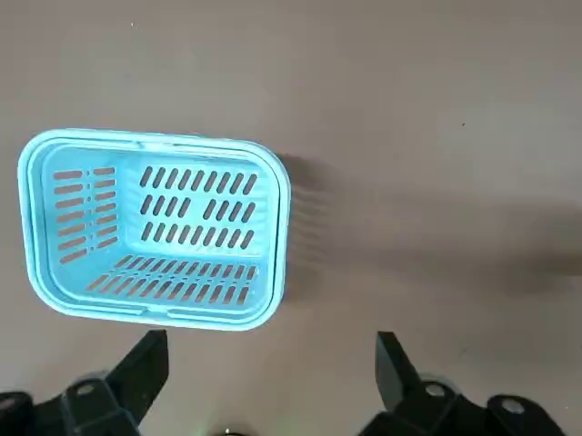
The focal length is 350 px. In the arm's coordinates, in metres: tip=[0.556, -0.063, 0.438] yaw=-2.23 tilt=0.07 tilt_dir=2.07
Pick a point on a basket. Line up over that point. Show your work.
Basket: pixel (274, 182)
Spot straight below the gripper: (299, 203)
Error right in the picture ≈ -0.024 m
Error up in the picture ≈ 0.049 m
Picture right, in the arm's axes = (cos(yaw), sin(yaw)) = (cos(-2.23), sin(-2.23)) = (-0.612, -0.790)
Picture up, in the arm's axes = (-sin(yaw), cos(yaw)) = (0.790, -0.612)
Move = error right · picture right + error up · picture up = -0.024 · (-0.612, -0.790) + 0.049 · (0.790, -0.612) = (0.053, -0.011) m
Goal = tip + move = (0.556, -0.063) + (0.053, -0.011) = (0.609, -0.074) m
Distance to move = √(0.053² + (-0.011)²) = 0.054 m
Lined up before the move (within 0.02 m)? 0.054 ≥ 0.02, so no
